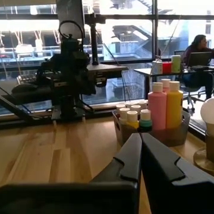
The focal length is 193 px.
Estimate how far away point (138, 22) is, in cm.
352.4
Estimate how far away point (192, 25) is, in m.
3.725
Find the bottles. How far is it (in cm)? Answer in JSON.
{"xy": [164, 106], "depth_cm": 50.8}
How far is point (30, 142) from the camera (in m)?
0.573
